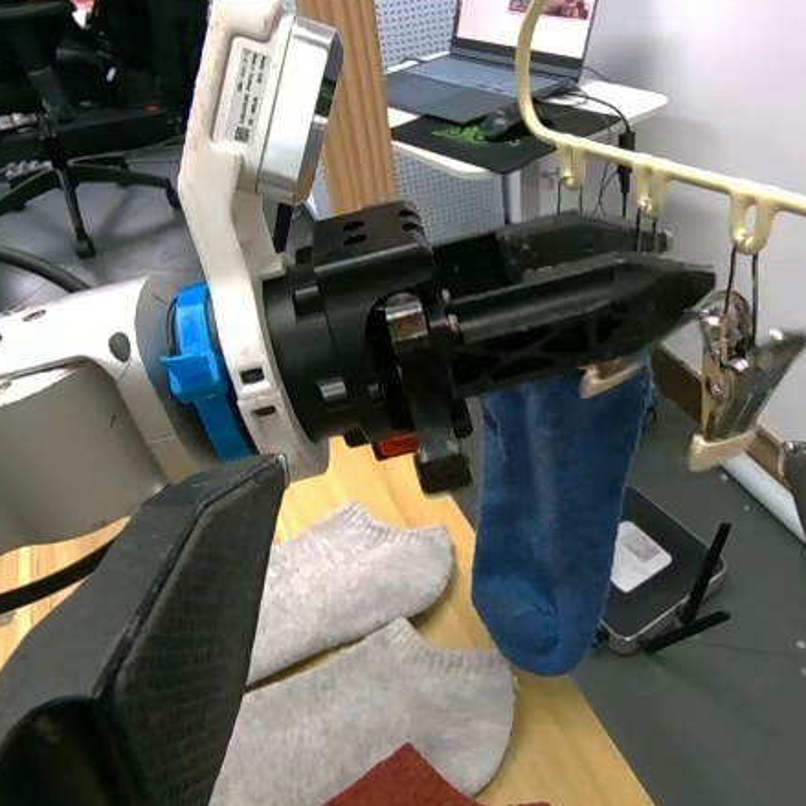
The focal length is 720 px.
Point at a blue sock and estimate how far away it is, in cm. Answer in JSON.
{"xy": [559, 448], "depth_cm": 21.8}
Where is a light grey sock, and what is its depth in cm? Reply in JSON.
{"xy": [355, 573], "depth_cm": 36.8}
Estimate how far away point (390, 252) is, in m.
0.16
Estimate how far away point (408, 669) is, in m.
0.33
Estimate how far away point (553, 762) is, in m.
0.30
